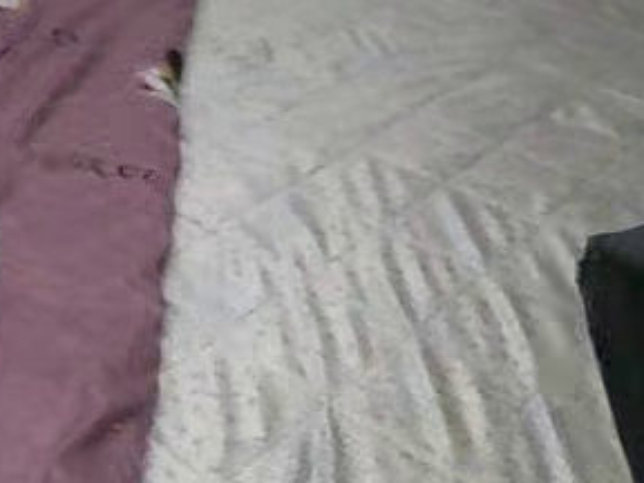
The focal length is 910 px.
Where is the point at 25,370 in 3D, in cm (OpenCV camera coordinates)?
(-18.9, 8.2, 56.8)

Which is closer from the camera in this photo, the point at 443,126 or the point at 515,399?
the point at 515,399

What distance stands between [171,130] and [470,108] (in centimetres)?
31.4

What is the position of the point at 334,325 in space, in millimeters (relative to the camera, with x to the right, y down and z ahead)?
(8, 60, 666)

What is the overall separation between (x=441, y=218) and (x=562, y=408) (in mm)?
216

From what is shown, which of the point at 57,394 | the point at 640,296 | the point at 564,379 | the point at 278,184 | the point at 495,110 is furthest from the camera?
the point at 495,110

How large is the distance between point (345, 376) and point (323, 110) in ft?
1.227

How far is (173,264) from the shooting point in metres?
0.707

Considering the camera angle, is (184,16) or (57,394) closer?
(57,394)

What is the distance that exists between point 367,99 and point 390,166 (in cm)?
13.1

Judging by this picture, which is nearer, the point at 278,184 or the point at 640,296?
the point at 640,296

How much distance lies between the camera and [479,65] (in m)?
1.032

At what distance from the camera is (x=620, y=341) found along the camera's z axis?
10.0 cm

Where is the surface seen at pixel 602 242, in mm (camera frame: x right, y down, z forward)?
(31, 0, 106)

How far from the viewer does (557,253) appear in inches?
29.71

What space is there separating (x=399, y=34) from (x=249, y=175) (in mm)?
363

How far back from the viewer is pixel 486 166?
85.7 cm

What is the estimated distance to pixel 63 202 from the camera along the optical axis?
0.725 meters

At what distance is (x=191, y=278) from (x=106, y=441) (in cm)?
19.0

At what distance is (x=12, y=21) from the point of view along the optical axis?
3.228 ft

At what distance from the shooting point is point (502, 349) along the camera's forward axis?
659 millimetres

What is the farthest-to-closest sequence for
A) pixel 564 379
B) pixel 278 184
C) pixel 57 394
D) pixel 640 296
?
pixel 278 184 → pixel 564 379 → pixel 57 394 → pixel 640 296

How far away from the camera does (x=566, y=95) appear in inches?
38.94
